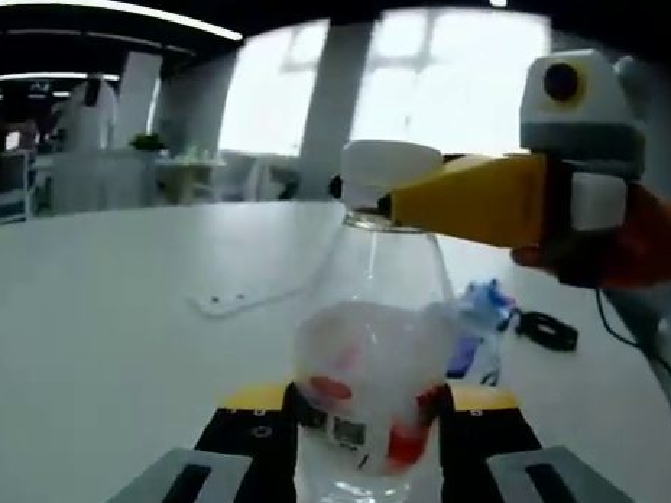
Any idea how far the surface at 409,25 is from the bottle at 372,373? About 3.262 metres.
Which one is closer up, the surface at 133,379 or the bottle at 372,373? The bottle at 372,373.
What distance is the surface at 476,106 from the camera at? About 2.161 metres.
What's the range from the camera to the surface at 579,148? About 0.119 metres.
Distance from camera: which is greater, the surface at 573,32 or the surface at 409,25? The surface at 409,25.
